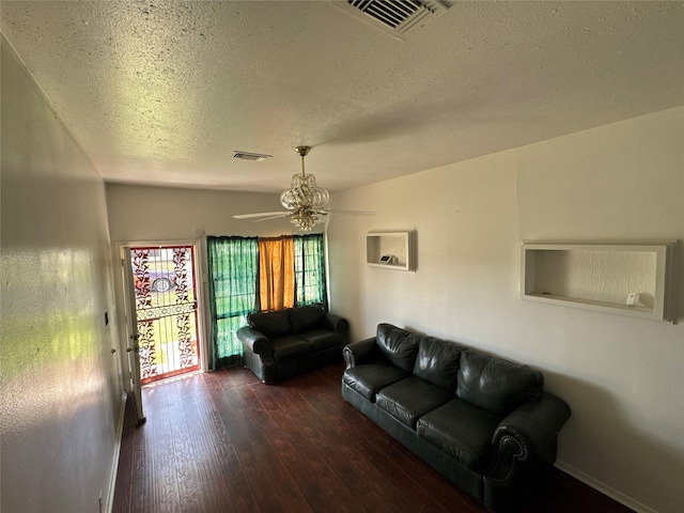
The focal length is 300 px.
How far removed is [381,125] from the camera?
2035 mm

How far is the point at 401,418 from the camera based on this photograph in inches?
109

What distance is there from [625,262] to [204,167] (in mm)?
3644

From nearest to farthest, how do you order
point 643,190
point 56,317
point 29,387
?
point 29,387
point 56,317
point 643,190

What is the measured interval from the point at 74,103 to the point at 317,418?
3336mm

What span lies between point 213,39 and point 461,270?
9.54 ft

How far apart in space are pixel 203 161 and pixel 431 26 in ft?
7.83

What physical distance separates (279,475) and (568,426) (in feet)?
7.96

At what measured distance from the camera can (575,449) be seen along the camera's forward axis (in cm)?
244

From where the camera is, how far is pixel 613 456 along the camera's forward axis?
224 centimetres

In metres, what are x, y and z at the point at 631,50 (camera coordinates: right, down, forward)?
(1.20, -0.85, 1.26)

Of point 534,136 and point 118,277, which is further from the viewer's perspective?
point 118,277

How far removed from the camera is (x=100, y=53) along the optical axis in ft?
3.85

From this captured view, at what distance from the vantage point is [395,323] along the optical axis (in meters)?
4.12

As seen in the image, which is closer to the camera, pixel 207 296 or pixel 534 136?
pixel 534 136

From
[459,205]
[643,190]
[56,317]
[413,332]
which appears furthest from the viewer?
[413,332]

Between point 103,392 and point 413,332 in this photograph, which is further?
point 413,332

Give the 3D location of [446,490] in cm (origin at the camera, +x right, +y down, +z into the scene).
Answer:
(82, 184, 239)

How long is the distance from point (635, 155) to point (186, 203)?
15.6ft

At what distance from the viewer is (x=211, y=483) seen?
2.50 meters

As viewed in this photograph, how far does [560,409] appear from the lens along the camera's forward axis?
2365mm

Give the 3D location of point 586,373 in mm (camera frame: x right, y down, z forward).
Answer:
(1893, 907, 2354)

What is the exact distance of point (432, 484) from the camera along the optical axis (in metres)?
2.44
